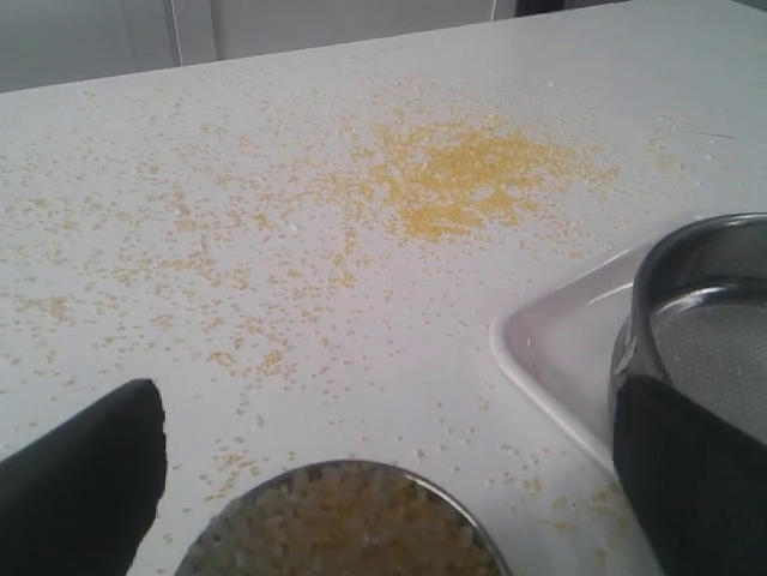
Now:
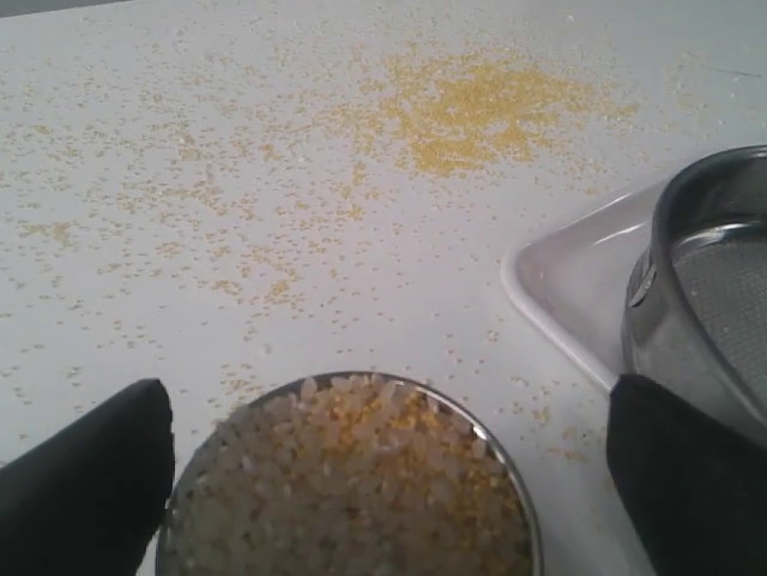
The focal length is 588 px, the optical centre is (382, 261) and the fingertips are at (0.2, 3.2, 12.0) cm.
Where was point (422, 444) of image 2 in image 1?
[410, 535]
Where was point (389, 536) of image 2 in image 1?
out of view
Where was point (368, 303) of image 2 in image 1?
[359, 372]
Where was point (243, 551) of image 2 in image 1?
out of view
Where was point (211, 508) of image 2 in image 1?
out of view
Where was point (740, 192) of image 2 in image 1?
[719, 257]
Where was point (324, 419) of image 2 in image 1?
[314, 511]
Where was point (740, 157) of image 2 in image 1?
[715, 226]
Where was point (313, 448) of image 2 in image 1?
[304, 541]
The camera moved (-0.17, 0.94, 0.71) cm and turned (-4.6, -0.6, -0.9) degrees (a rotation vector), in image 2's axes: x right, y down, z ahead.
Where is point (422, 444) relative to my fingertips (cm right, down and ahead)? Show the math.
In image 1: (410, 535)
Lens distortion: small
Corrected for the turn = (410, 535) rotated by (4.6, 0.6, 0.9) degrees = (411, 480)
Shift in y = 480 − 444 = 36 px
Pixels from centre = 480 − 261 = 219 px
Depth = (focal length × move down − pixels from centre × move ahead) / shift = (588 × 0.94 − 219 × 0.71) / 36 = (552.72 − 155.49) / 36 = 397.23 / 36 = 11.0 cm
Right of the camera = (x − centre x) × depth / focal length = (422 − 382) × 11.0 / 588 = 0.7 cm
Down from the camera = (y − centre y) × depth / focal length = (444 − 261) × 11.0 / 588 = 3.4 cm
From the fingertips = (right, down, depth) − fingertips = (0.7, 3.4, 11.0) − (0.2, 3.2, 12.0) = (0.5, 0.2, -1.0) cm
Would the fingertips close on that exact spot? yes
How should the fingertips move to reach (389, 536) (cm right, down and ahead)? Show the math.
In image 1: out of view, so can't triangulate
Estimated depth ≈ 10.3 cm
Right of the camera = (x − centre x) × depth / focal length = (389 − 382) × 10.3 / 588 = 0.1 cm
Down from the camera = (y − centre y) × depth / focal length = (536 − 261) × 10.3 / 588 = 4.8 cm
From the fingertips = (right, down, depth) − fingertips = (0.1, 4.8, 10.3) − (0.2, 3.2, 12.0) = (-0.1, 1.6, -1.7) cm
Would the fingertips close on that exact spot? yes
